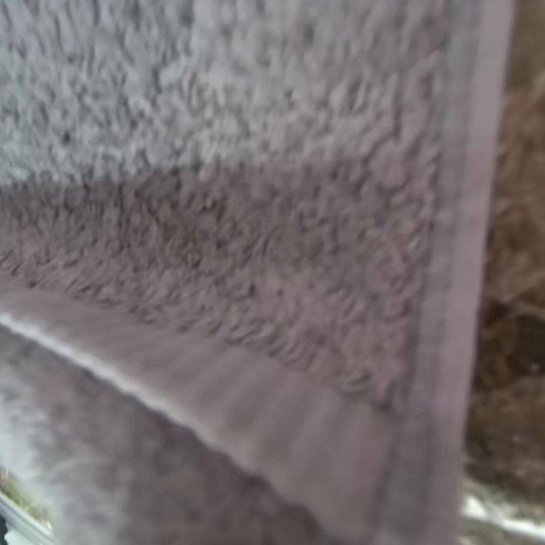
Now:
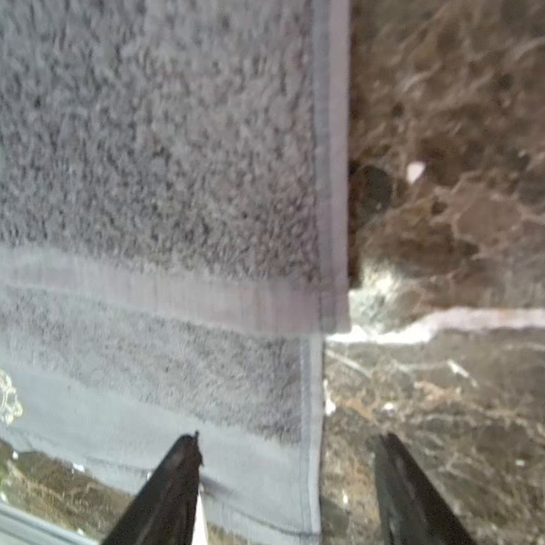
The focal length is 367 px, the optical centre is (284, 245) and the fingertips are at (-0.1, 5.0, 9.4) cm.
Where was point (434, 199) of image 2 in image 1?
out of view
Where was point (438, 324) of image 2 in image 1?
out of view
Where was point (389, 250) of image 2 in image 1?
[542, 425]
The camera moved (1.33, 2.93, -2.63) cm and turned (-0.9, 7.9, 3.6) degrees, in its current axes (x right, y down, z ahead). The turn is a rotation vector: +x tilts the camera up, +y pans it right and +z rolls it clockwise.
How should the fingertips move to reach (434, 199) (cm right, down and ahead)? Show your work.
Same point in image 1: out of view, so can't triangulate
Depth ~ 10.0 cm
Right of the camera = (x - centre x) * depth / focal length = (434 - 284) * 10.0 / 367 = 4.1 cm
Down from the camera = (y - centre y) * depth / focal length = (199 - 245) * 10.0 / 367 = -1.3 cm
From the fingertips = (right, down, depth) - fingertips = (4.1, -1.3, 10.0) - (-0.1, 5.0, 9.4) = (4.2, -6.3, 0.6) cm
Between the fingers? no
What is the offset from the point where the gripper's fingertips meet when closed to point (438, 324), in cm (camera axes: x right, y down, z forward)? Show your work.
Same point in image 1: out of view, so can't triangulate
Depth ~ 11.4 cm
Right of the camera ~ 4.8 cm
Down from the camera ~ 2.3 cm
From the fingertips = (right, down, depth) - fingertips = (4.8, 2.3, 11.4) - (-0.1, 5.0, 9.4) = (4.9, -2.7, 2.0) cm
Between the fingers? no
